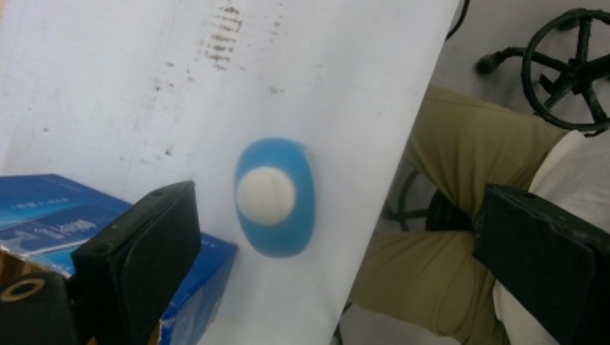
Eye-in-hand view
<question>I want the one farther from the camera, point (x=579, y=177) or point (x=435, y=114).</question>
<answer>Point (x=435, y=114)</answer>
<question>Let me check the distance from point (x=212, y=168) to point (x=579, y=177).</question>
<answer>44.1 cm</answer>
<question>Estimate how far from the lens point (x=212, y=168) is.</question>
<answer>36.7 cm</answer>
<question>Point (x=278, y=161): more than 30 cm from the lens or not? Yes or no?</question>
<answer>No</answer>
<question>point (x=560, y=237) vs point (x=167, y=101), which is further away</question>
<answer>Point (x=167, y=101)</answer>
